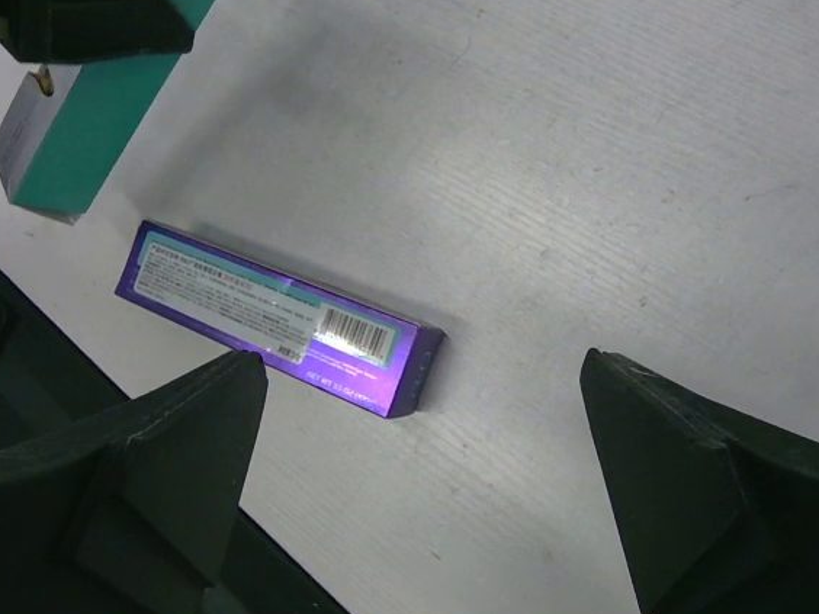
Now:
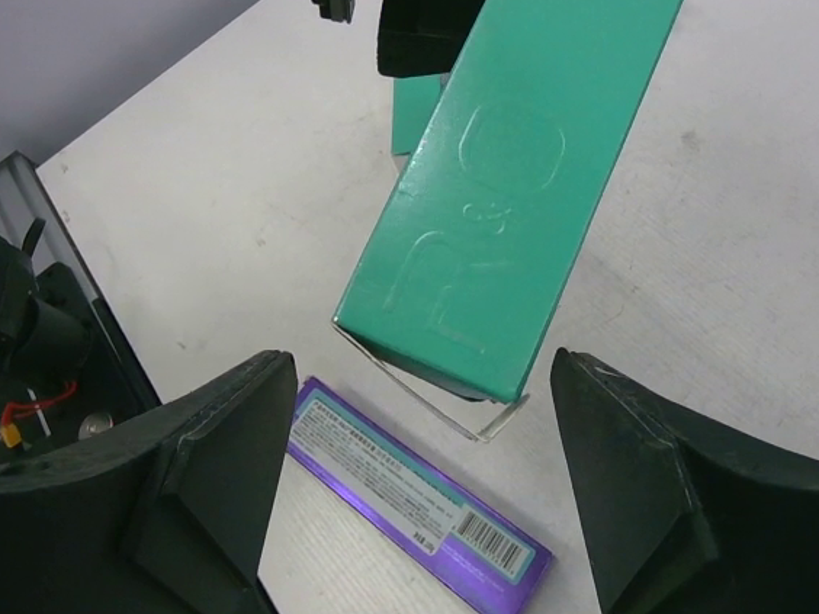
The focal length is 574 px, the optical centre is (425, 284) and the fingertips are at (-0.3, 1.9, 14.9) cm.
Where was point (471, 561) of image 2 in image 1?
[339, 357]
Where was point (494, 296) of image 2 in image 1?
out of view
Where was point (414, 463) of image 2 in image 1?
[265, 278]
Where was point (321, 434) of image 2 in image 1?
[167, 277]
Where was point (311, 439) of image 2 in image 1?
[158, 284]
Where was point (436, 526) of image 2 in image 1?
[298, 334]
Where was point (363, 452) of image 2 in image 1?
[211, 281]
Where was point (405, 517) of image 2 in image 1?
[267, 334]
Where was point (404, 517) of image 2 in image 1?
[265, 334]
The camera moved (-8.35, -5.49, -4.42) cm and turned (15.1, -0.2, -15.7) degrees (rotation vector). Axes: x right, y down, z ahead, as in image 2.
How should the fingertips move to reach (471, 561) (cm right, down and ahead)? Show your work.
Match in image 1: (339, 357)
Lens distortion: small
Corrected for the turn = (339, 357) rotated by (-15.1, 0.2, 15.7) degrees = (296, 489)
Shift in x = 296 − 471 = -175 px
Pixels from centre = 296 − 425 = -129 px
Depth = (focal length × move right − pixels from centre × move ahead) ÷ shift = (574 × (-8.35) − (-129) × (-4.42)) ÷ (-175) = (-4792.9 − 570.18) ÷ (-175) = -5363.08 ÷ (-175) = 30.6 cm
Right of the camera = (x − centre x) × depth ÷ focal length = (471 − 425) × 30.6 ÷ 574 = 2.5 cm
Down from the camera = (y − centre y) × depth ÷ focal length = (561 − 284) × 30.6 ÷ 574 = 14.8 cm
From the fingertips = (right, down, depth) − fingertips = (2.5, 14.8, 30.6) − (-0.3, 1.9, 14.9) = (2.8, 12.9, 15.7) cm
Between the fingers? no
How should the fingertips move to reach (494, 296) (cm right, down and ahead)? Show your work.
Match in image 1: out of view, so can't triangulate
Depth by eye ≈ 11.4 cm
Right of the camera = (x − centre x) × depth ÷ focal length = (494 − 425) × 11.4 ÷ 574 = 1.4 cm
Down from the camera = (y − centre y) × depth ÷ focal length = (296 − 284) × 11.4 ÷ 574 = 0.2 cm
From the fingertips = (right, down, depth) − fingertips = (1.4, 0.2, 11.4) − (-0.3, 1.9, 14.9) = (1.7, -1.7, -3.5) cm
Between the fingers? no
